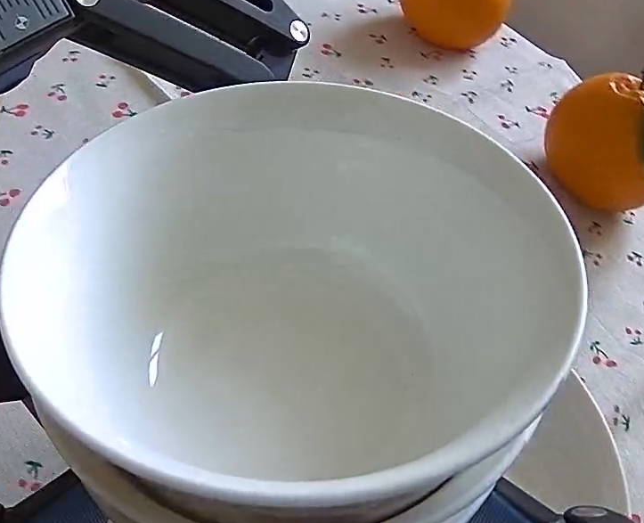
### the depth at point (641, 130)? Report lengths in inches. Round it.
About 13 inches.

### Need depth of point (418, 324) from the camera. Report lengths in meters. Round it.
About 0.15 meters.

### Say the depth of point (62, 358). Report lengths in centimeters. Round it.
About 12 centimeters.

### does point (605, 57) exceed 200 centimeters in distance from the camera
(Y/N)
N.

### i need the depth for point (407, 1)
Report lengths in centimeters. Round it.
About 46 centimeters.

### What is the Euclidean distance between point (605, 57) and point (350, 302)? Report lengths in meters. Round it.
About 1.07 meters.

